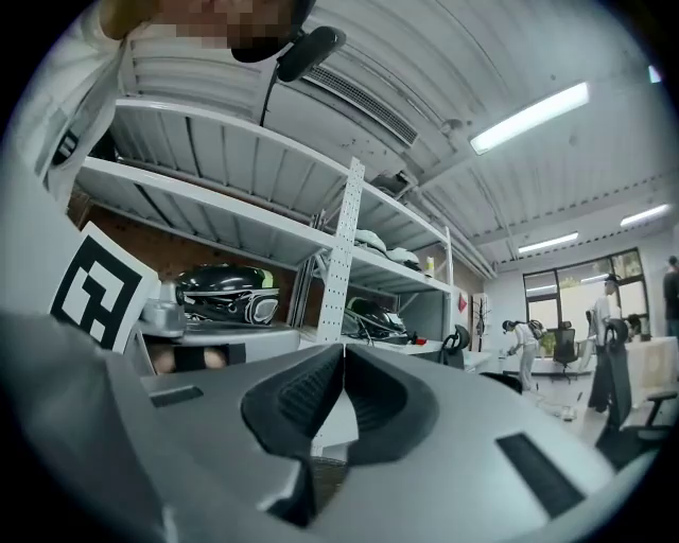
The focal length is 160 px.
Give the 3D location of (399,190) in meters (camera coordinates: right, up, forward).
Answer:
(0.643, 0.896, 1.698)

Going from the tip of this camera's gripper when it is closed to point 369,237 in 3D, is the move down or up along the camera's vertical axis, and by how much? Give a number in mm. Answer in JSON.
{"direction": "up", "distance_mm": 217}

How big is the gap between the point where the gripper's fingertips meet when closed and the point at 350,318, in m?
0.836

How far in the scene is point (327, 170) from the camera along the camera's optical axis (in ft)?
2.618

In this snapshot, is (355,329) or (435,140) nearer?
(355,329)

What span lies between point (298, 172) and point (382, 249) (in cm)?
66.4

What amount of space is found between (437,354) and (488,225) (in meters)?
2.596

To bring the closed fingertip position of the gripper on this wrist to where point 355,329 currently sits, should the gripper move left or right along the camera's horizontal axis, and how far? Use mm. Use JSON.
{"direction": "right", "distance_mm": 73}

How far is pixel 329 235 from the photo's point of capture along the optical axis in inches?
25.30

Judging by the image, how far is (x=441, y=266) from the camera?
4.040 feet

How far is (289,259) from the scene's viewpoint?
101.6cm

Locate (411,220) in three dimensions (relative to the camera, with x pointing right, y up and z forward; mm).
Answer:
(465, 329, 1037)

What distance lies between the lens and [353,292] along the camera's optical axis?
1429 mm

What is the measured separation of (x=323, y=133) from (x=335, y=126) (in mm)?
133

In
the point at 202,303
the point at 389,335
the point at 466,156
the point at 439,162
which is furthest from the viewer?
the point at 439,162

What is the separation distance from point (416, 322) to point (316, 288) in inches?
37.26

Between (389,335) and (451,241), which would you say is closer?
(389,335)

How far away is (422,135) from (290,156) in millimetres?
1440

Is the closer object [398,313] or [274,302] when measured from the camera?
[274,302]

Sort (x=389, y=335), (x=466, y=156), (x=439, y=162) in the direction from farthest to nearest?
(x=439, y=162), (x=466, y=156), (x=389, y=335)

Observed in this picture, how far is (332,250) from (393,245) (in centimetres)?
100.9

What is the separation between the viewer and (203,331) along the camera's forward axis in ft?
0.275

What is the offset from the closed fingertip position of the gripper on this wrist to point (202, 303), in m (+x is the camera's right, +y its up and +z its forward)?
(-0.424, -0.058, 0.278)

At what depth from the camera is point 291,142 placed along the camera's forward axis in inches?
24.99

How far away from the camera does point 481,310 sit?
2539 millimetres

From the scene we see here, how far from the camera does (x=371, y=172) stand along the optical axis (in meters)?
1.495

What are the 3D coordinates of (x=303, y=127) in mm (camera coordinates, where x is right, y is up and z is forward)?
(-353, 1227, 1116)
